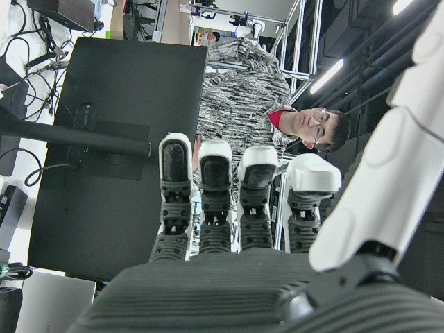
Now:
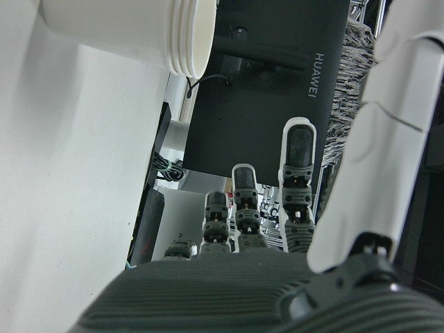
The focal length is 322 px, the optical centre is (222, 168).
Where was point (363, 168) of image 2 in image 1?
moved
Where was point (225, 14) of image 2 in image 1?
[72, 89]
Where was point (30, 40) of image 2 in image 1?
out of view
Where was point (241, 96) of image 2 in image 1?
[89, 183]
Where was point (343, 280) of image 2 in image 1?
on the gripper
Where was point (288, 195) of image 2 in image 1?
moved
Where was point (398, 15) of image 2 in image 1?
moved
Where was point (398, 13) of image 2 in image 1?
moved
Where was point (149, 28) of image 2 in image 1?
out of view
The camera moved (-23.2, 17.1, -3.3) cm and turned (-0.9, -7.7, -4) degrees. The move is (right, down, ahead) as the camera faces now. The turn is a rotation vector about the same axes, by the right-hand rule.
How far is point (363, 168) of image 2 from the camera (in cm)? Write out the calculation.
Match in image 1: it moved, so can't triangulate
Depth ≈ 8.4 cm
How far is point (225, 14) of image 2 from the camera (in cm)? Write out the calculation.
Match in image 1: (72, 89)
Lens distortion: small
With the camera's turn undone = (72, 89) rotated by (0.9, 7.7, 4) degrees = (127, 79)
Shift in x = 127 − 225 = -98 px
Pixels from centre = 127 − 222 = -95 px
Depth = (focal length × move right − pixels from centre × move ahead) / shift = (322 × (-23.2) − (-95) × (-3.3)) / (-98) = (-7470.4 − 313.5) / (-98) = -7783.9 / (-98) = 79.4 cm
